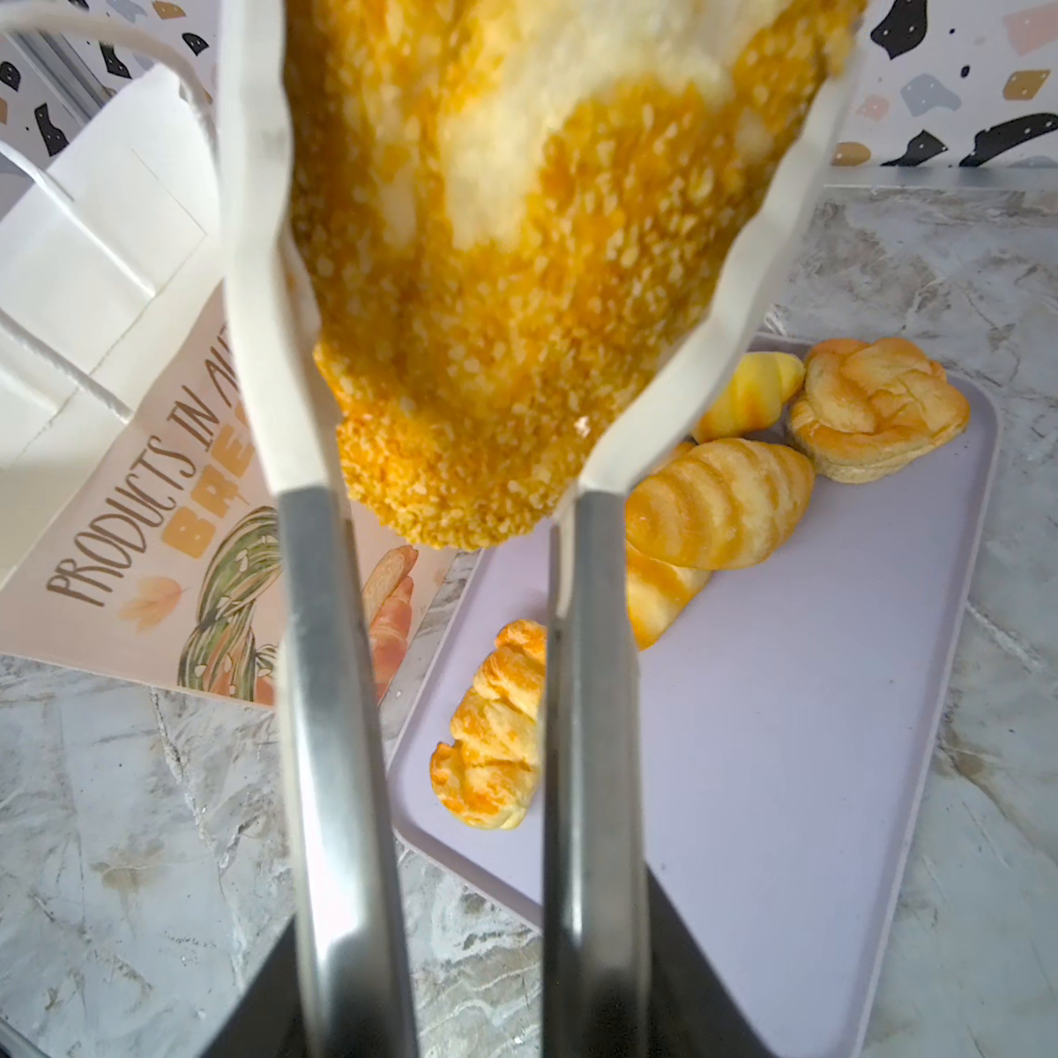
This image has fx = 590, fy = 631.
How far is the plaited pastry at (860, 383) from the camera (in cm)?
33.4
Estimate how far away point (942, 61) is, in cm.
40.7
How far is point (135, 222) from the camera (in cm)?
26.4
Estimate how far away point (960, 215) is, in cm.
42.1
